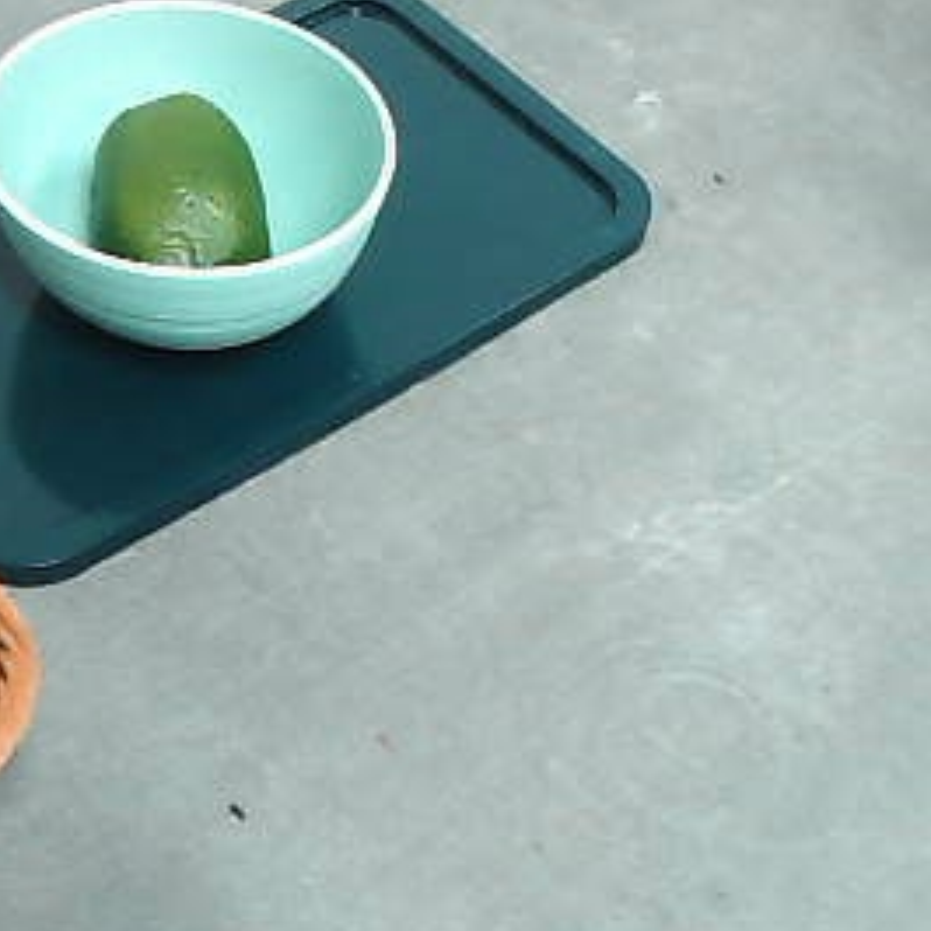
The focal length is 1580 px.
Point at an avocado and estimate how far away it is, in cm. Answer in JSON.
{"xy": [176, 194], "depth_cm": 45.9}
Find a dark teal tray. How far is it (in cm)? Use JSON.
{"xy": [57, 439], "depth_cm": 45.8}
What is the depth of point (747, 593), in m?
0.455
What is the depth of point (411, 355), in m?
0.491
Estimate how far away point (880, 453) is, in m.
0.492
